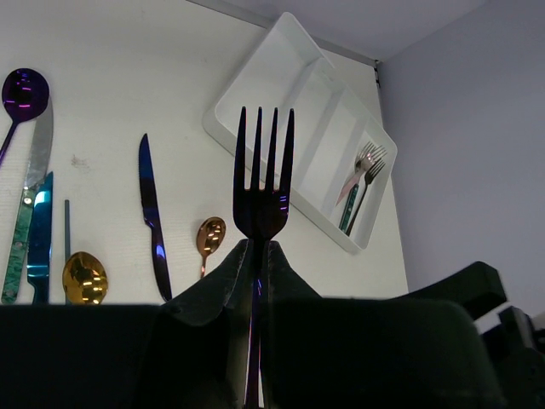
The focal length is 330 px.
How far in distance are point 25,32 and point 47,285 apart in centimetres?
27.6

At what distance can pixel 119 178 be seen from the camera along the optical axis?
399mm

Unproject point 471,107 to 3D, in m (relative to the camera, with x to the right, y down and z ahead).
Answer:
(0.402, -0.203, 0.655)

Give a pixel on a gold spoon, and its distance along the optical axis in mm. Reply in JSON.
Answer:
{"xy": [84, 278], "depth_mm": 338}

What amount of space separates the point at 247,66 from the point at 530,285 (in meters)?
0.624

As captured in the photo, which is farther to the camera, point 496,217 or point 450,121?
point 450,121

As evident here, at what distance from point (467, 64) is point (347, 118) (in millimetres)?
260

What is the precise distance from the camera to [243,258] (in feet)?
0.408

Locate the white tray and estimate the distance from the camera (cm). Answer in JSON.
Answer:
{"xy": [247, 77], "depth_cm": 53.5}

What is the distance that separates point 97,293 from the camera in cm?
34.8

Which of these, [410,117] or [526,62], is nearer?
[526,62]

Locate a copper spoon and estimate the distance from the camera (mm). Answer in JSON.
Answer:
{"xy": [209, 237], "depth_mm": 436}

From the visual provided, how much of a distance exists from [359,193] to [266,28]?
349 millimetres

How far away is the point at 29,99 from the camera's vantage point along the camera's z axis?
340mm

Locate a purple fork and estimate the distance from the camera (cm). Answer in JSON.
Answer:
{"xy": [263, 200], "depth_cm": 13.6}

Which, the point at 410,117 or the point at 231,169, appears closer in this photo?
the point at 231,169

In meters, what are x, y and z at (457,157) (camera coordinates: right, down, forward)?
(0.387, -0.108, 0.678)

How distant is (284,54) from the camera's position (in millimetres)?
591

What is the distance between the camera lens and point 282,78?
0.580m

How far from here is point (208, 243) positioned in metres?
0.437

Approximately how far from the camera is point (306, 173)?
582 millimetres

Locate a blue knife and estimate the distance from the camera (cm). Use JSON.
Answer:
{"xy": [150, 204], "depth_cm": 41.4}

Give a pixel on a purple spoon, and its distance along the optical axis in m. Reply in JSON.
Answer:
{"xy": [24, 92], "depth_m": 0.337}
